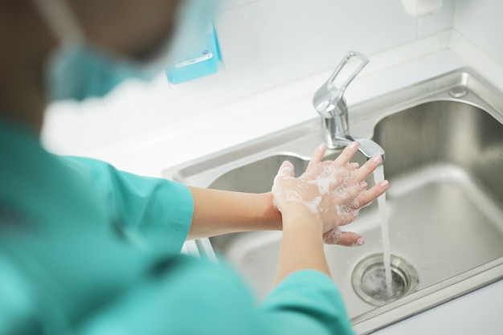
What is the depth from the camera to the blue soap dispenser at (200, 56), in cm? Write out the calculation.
Opposite edges: (216, 31), (168, 81)
Physical span parallel to the image plane ≈ 14.1 cm
Apparent span = sqrt((216 - 168)^2 + (81 - 31)^2) = 69 px
Focal length ≈ 530 px
Depth = focal length * physical span / apparent span = 530 * 14.1 / 69 = 108.3 cm
